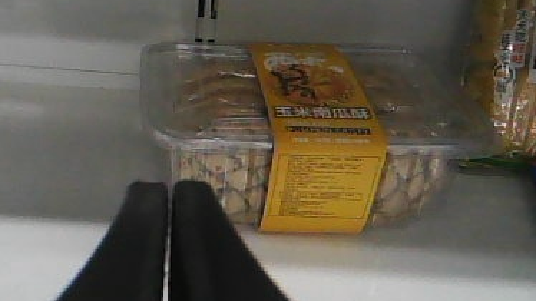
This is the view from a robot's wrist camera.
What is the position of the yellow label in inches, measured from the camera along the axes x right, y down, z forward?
[4.1, 2.1, 17.9]

